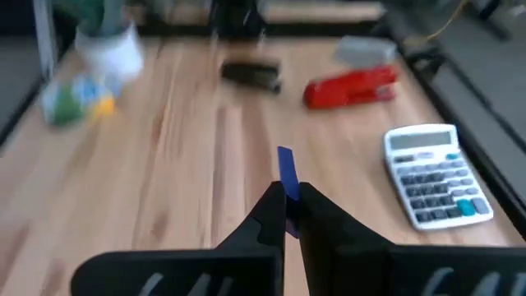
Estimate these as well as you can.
### Compared with the spot now at the image centre, does the red stapler seen at (358, 87) slip out of the picture earlier or later when the camera turns left?
A. earlier
B. later
A. earlier

### If the image is read out row by row starting from the top, is the calculator seen at (440, 194) reached before the red stapler seen at (358, 87)?
A. no
B. yes
A. no

### Where would you grab the red stapler seen at (358, 87), its right or left side, to pull it in toward the middle of the image?
A. right
B. left
B. left

